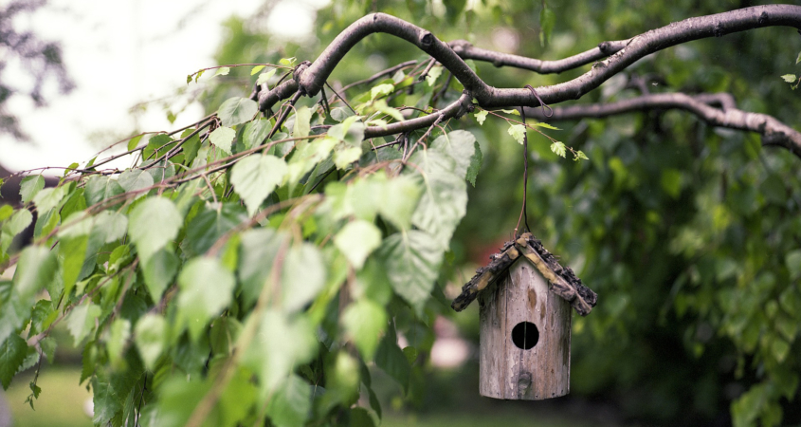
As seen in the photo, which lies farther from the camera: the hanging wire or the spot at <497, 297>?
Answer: the spot at <497, 297>
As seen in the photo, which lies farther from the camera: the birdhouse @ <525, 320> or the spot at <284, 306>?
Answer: the birdhouse @ <525, 320>
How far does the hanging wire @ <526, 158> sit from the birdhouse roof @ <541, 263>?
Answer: 6.0 inches
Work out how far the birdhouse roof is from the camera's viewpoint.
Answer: 32.5 inches
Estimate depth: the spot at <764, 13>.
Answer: 33.2 inches
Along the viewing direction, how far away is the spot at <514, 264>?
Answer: 33.3 inches
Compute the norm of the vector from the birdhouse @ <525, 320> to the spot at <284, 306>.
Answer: 17.2 inches
